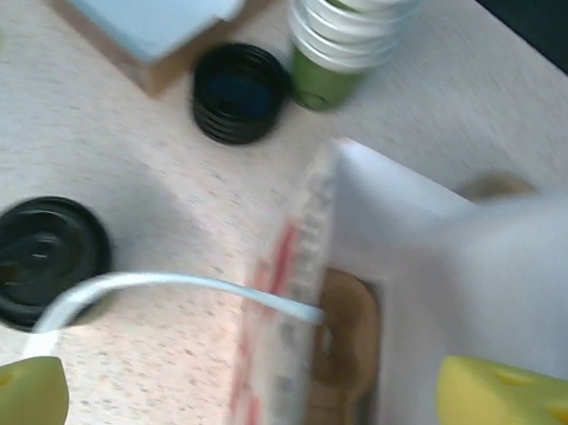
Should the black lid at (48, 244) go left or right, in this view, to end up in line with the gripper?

right

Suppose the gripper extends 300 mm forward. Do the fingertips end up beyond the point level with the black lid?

yes

